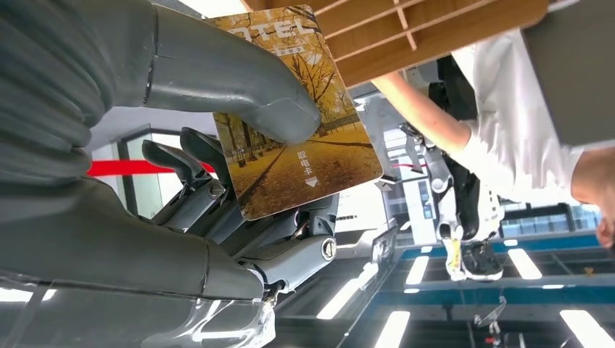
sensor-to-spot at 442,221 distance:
72.0 inches
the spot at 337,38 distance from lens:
11.3 inches
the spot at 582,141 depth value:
8.5 inches
